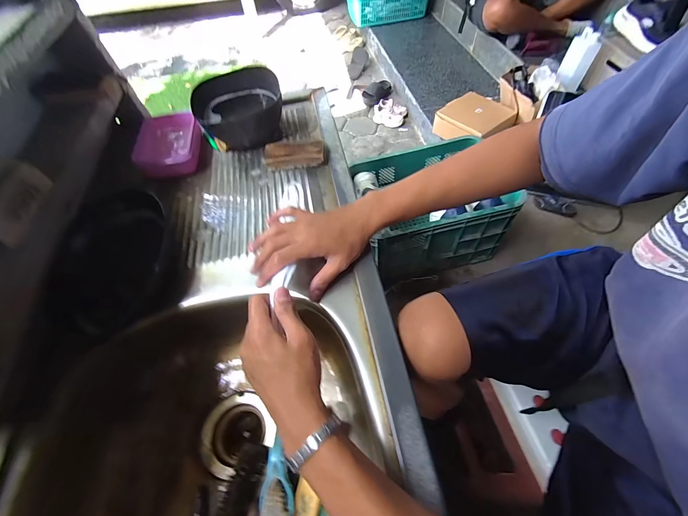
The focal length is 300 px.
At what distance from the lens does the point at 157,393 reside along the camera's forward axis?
1.418 ft

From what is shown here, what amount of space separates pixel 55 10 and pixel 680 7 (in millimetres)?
1761

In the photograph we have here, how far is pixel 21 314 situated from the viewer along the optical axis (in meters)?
0.33

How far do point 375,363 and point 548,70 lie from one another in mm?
1601

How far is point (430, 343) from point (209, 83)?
2.060 feet

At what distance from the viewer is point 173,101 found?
6.851 feet

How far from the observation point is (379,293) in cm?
39.3

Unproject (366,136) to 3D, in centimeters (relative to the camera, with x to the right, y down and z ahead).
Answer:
(13.3, -70.3, 171.7)

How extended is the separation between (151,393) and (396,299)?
791mm

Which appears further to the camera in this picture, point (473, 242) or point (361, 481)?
point (473, 242)

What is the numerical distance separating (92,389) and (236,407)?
18.7 cm

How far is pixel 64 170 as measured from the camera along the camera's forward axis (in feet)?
1.40

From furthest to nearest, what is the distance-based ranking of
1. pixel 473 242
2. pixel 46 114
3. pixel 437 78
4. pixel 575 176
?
pixel 437 78
pixel 473 242
pixel 46 114
pixel 575 176

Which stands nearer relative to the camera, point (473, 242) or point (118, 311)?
point (118, 311)

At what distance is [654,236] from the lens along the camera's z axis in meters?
0.25

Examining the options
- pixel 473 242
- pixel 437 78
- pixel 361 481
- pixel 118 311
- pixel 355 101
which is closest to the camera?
pixel 361 481

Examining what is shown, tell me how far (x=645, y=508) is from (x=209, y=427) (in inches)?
21.00

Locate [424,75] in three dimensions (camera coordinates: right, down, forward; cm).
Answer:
(48.8, -110.5, 179.5)

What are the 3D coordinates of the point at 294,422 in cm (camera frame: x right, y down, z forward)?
(-4.3, 14.5, 26.2)

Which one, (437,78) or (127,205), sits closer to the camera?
(127,205)

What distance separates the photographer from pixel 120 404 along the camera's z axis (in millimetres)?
407

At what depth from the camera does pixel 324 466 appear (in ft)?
0.80

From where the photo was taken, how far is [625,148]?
10.44 inches
